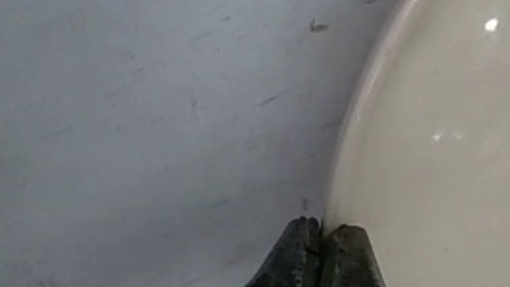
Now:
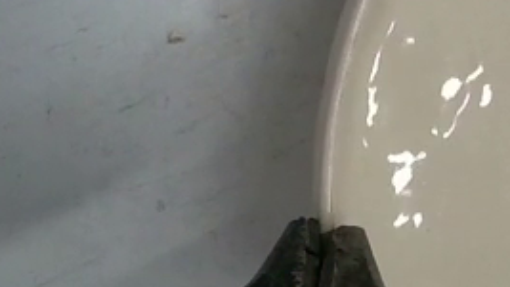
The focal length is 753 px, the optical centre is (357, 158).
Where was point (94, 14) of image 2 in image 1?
[236, 3]
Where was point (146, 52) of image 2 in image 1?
[288, 41]
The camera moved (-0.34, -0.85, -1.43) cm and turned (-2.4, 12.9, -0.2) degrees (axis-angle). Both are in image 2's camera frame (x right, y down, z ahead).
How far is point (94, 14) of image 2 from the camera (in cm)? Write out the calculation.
Same point in image 1: (236, 3)
Lens distortion: small
With the camera's turn undone = (236, 3) rotated by (2.4, -12.9, 0.2) degrees = (51, -42)
Disparity in y = -42 - 14 = -56 px
Pixels from centre = -42 - 158 = -200 px
Depth = (focal length × move down - pixels from centre × move ahead) / disparity = (753 × (-0.85) - (-200) × (-1.43)) / (-56) = (-640.05 - 286) / (-56) = -926.05 / (-56) = 16.5 cm
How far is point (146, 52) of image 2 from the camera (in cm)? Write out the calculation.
Same point in image 1: (288, 41)
Lens distortion: small
With the camera's turn undone = (288, 41) rotated by (2.4, -12.9, 0.2) degrees = (110, 1)
Disparity in y = 1 - 52 = -51 px
Pixels from centre = 1 - 158 = -157 px
Depth = (focal length × move down - pixels from centre × move ahead) / disparity = (753 × (-0.85) - (-157) × (-1.43)) / (-51) = (-640.05 - 224.51) / (-51) = -864.56 / (-51) = 17.0 cm
